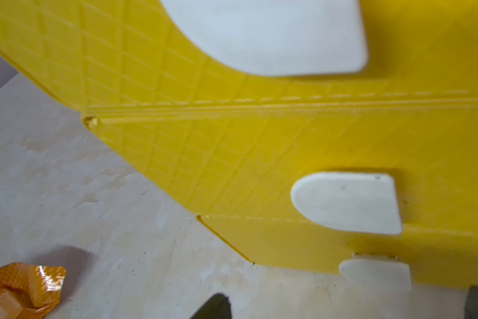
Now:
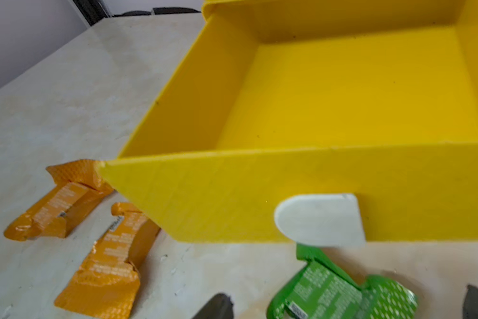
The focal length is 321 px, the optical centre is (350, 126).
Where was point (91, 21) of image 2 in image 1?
hidden
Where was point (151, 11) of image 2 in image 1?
hidden
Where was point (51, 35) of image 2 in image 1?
hidden
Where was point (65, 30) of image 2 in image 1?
hidden
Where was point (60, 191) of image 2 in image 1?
out of view
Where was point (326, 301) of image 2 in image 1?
out of view
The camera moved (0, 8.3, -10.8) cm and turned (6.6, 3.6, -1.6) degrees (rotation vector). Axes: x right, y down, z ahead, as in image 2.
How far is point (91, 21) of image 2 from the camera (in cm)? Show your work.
Same point in image 1: hidden, so can't triangulate
Depth: about 70.9 cm
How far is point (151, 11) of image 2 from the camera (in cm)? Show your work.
Same point in image 1: hidden, so can't triangulate
Depth: about 70.8 cm
